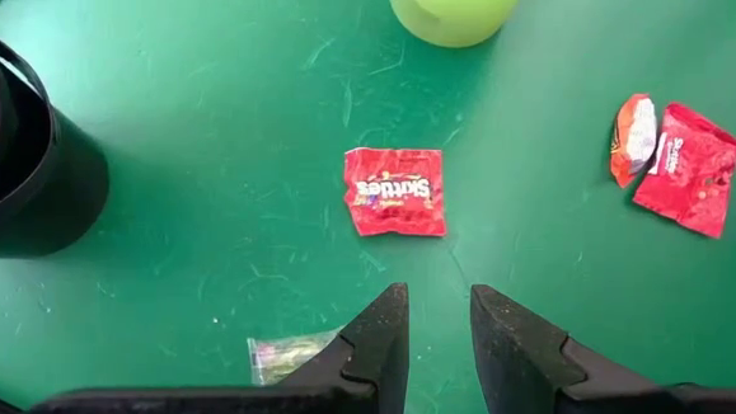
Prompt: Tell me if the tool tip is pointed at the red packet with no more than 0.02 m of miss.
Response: no

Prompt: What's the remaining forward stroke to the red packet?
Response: 0.218 m

